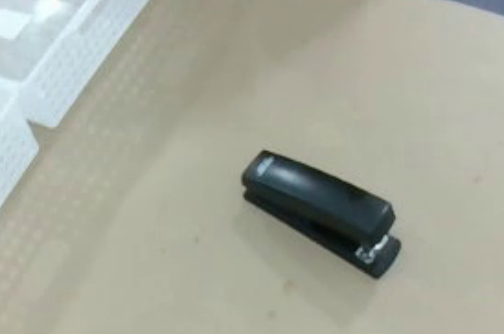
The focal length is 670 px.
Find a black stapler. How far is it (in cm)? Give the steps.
Position in the image: (328, 208)
Edge pixels: (252, 161), (398, 250)
Size in the image = √((398 − 252)² + (250 − 161)²) = 171 px
Physical size ≈ 11.8 cm
Distance = focal length × physical size / size in the image = 670 × 11.8 / 171 = 46.2 cm
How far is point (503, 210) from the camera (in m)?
0.45
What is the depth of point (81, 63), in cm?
55.9
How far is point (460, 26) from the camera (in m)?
0.53
